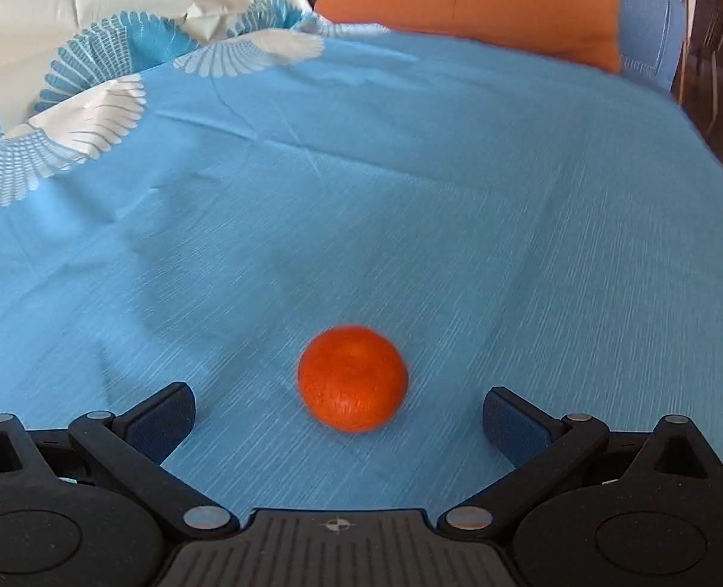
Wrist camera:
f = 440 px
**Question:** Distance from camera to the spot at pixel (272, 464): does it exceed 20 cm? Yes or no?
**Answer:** no

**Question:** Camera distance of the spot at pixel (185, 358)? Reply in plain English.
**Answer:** From where the picture was taken, the spot at pixel (185, 358) is about 16.1 cm away.

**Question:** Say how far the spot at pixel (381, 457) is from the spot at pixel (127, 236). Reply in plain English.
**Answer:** Between the spot at pixel (381, 457) and the spot at pixel (127, 236), the distance is 18.1 cm.

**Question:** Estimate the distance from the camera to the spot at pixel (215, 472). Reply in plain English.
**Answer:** The distance from the camera to the spot at pixel (215, 472) is 12.7 cm.

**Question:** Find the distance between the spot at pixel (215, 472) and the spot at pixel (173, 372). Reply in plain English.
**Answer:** The distance of the spot at pixel (215, 472) from the spot at pixel (173, 372) is about 4.6 cm.

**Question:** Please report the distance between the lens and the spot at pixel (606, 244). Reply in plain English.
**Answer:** Along the camera's viewing axis, the spot at pixel (606, 244) is 20.7 cm out.

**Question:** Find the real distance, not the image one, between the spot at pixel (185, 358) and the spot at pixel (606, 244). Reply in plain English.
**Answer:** The vector from the spot at pixel (185, 358) to the spot at pixel (606, 244) has a length of 20.7 cm.

